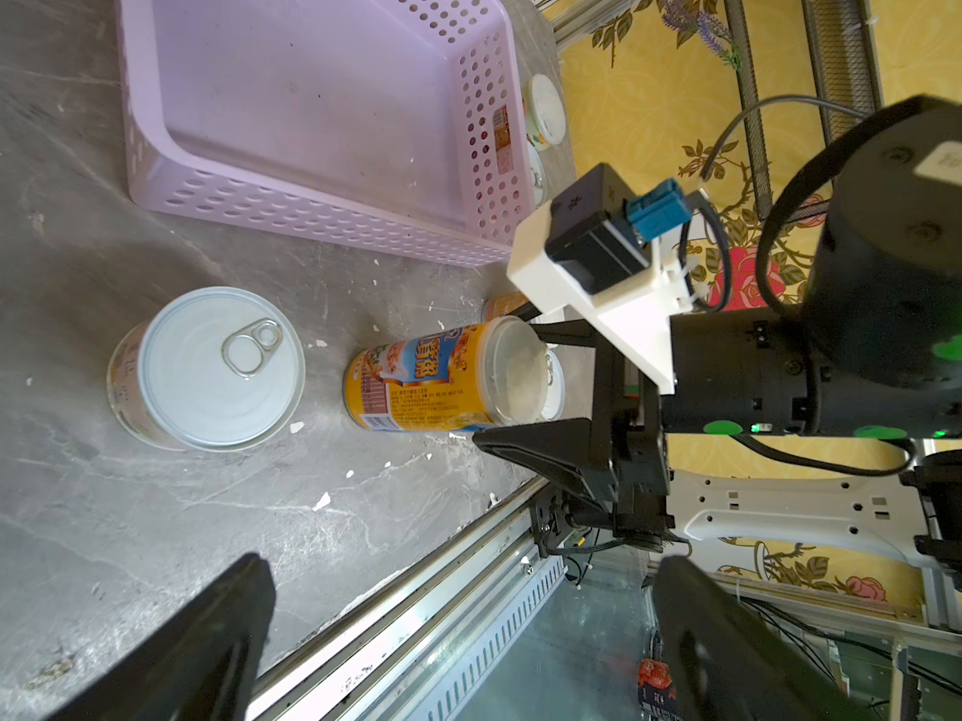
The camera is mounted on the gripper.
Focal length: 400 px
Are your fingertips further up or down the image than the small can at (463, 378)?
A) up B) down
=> B
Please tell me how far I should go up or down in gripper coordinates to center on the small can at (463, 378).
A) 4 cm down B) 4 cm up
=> A
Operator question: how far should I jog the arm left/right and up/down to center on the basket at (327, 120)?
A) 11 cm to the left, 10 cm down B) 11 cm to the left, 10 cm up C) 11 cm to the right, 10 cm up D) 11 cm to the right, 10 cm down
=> B
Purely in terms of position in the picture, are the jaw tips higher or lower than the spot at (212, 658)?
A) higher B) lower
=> A
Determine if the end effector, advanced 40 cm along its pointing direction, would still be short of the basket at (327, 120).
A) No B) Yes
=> A
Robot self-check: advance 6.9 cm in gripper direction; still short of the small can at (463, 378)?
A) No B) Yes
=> B
